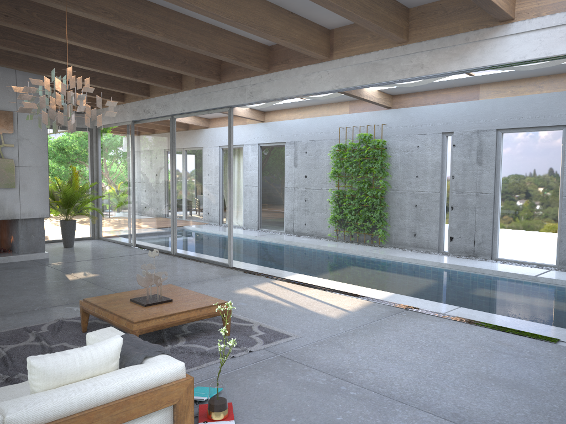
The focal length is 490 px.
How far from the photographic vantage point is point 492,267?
860 cm

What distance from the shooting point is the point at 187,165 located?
9267 millimetres

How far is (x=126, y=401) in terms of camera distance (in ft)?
8.39

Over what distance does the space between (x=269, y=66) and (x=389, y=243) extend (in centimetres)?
534

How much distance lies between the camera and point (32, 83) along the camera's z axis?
12.4 ft

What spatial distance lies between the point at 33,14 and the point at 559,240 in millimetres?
8789

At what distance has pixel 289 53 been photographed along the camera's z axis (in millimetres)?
6988

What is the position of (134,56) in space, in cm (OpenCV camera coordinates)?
(-214, -224, 704)

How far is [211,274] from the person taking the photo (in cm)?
789

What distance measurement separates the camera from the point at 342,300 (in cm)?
631

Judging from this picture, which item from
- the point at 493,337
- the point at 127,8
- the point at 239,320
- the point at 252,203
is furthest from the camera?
the point at 252,203

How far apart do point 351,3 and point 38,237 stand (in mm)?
7286

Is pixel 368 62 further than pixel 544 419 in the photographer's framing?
Yes

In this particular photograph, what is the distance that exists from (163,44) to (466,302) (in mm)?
5689

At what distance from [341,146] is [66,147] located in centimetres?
643

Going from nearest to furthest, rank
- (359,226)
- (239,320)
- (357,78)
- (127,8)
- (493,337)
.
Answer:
(493,337)
(239,320)
(127,8)
(357,78)
(359,226)

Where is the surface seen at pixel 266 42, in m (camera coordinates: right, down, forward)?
(-0.24, -2.47, 7.14)

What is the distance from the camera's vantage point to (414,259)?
31.0 ft

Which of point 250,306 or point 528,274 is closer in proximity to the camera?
point 250,306

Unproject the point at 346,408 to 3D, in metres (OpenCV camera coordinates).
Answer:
(0.43, 1.35, 3.36)

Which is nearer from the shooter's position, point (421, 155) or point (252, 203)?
point (421, 155)

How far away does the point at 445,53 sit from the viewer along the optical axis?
5.34m

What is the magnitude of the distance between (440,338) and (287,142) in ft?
29.5
